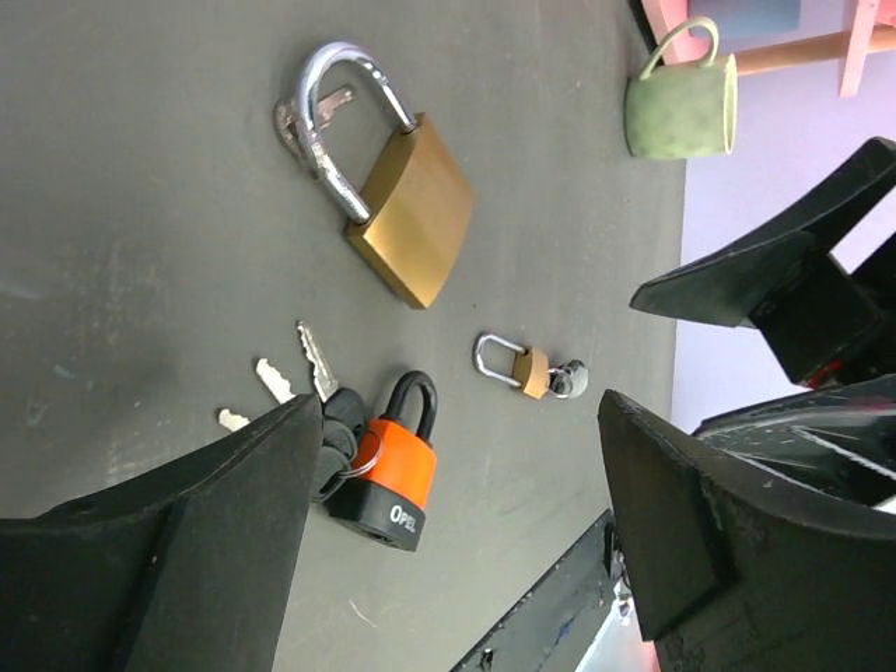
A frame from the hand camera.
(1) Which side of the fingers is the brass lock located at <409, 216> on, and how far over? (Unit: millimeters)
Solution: Left by 20 millimeters.
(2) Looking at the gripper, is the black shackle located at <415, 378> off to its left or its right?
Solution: Left.
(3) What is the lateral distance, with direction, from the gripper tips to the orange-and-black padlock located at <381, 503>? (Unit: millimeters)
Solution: Left by 29 millimeters.
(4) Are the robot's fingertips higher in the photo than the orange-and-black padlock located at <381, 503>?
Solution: Yes.
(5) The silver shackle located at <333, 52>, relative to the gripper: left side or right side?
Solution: Left.
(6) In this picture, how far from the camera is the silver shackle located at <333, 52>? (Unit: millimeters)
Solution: 186 millimeters.
